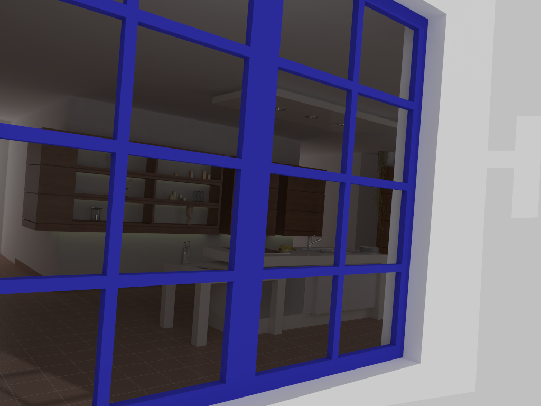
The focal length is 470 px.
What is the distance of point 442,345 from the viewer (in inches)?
79.2

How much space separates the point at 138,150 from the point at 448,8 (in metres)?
1.45

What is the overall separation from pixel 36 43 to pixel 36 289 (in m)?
3.53

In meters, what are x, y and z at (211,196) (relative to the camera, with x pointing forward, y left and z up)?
(7.17, 0.91, 0.10)

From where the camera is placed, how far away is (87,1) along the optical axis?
3.62 feet

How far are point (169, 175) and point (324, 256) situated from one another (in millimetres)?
2594

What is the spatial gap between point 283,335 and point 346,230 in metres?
3.25

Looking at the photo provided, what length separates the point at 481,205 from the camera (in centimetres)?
217

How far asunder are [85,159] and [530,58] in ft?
17.0

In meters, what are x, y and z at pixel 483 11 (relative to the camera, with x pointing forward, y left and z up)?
(2.10, -0.96, 0.86)

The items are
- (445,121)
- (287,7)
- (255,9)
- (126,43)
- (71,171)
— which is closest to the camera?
(126,43)

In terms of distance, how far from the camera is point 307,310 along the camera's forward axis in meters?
5.15

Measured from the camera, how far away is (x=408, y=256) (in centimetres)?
197

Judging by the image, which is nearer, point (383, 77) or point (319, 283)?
point (383, 77)

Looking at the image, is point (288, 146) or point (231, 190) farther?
point (288, 146)

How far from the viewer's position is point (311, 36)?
3269 mm

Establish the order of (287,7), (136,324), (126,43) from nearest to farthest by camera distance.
(126,43)
(287,7)
(136,324)

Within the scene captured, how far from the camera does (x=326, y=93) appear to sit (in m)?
4.84

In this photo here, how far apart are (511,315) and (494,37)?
1392 millimetres

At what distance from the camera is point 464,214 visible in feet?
6.82

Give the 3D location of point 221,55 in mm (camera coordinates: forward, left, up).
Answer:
(3853, 402, 1210)

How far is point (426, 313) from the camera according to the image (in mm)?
1921
